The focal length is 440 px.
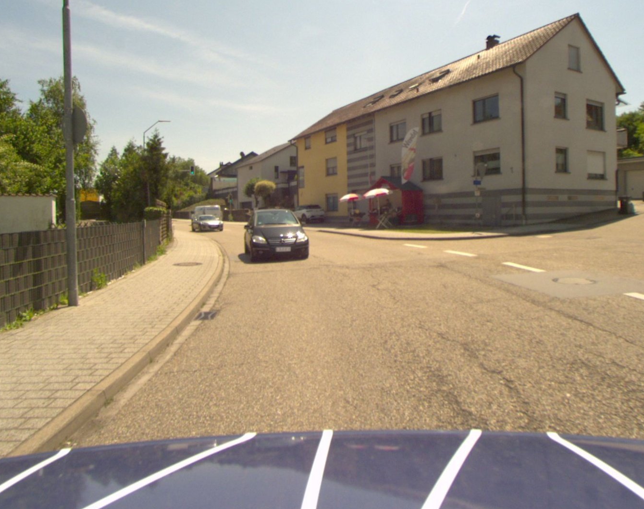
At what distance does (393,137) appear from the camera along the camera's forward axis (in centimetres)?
2872

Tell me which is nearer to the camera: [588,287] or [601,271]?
[588,287]

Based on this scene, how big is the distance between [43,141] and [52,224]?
8.15 meters

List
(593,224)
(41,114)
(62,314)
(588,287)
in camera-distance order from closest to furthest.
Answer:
1. (62,314)
2. (588,287)
3. (593,224)
4. (41,114)

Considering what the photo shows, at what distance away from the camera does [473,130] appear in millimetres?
22738

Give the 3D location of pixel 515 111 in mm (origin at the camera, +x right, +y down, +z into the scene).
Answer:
(9406, -6923, 20445)

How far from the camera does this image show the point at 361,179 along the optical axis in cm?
3172

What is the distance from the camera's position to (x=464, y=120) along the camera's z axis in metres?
23.2

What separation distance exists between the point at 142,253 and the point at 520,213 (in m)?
17.0

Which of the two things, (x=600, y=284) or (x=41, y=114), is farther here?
(x=41, y=114)

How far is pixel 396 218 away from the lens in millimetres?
25065

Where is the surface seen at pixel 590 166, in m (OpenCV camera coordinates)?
(14.60, -4.80, 23.10)

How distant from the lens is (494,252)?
13522 millimetres

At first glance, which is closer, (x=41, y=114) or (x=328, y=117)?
(x=41, y=114)

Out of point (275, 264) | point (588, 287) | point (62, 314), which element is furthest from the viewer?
point (275, 264)

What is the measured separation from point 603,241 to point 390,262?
833 centimetres

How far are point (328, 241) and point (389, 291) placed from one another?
1205 cm

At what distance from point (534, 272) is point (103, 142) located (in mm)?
30676

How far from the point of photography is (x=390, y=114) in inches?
1117

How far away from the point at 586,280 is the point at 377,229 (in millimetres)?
16166

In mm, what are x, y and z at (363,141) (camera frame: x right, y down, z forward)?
(3286, -8999, 33891)

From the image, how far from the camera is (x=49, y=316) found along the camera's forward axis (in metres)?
6.72

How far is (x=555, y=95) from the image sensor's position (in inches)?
821
